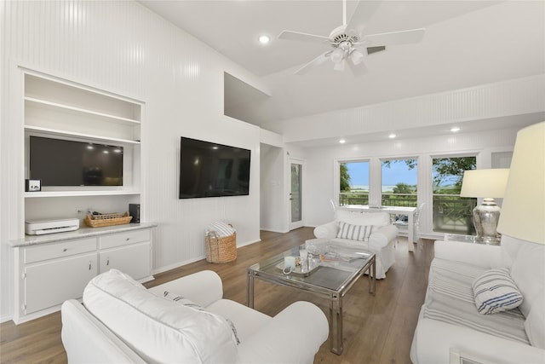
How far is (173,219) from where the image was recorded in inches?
144

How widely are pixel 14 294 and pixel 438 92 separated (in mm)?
6499

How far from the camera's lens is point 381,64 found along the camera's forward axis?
433 cm

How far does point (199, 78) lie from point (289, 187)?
3.58m

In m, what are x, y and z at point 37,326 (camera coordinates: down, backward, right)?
(1.28, -2.17, -2.08)

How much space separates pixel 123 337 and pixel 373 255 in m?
2.48

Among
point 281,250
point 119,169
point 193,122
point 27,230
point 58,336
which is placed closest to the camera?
point 58,336

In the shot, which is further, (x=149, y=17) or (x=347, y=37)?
(x=149, y=17)

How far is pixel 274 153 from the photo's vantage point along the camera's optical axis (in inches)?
261

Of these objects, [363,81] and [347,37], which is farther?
[363,81]

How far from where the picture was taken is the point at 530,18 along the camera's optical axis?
10.5ft

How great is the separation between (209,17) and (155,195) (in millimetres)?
2626

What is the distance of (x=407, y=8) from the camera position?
3.18m

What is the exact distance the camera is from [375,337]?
2033 mm

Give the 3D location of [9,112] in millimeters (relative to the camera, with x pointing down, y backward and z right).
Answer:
(-626, -2215, -2385)

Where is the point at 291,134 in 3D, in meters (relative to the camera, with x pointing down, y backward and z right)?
(-1.24, -6.34, 0.50)

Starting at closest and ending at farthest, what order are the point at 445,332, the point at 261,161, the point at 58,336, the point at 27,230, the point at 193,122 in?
the point at 445,332 < the point at 58,336 < the point at 27,230 < the point at 193,122 < the point at 261,161

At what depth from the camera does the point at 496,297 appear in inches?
60.6

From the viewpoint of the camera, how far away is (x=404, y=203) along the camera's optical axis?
607 centimetres

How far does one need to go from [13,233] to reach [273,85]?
15.7 ft

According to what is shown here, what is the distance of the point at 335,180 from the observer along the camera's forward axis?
270 inches

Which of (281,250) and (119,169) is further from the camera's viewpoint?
(281,250)

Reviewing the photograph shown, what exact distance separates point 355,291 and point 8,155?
377 centimetres
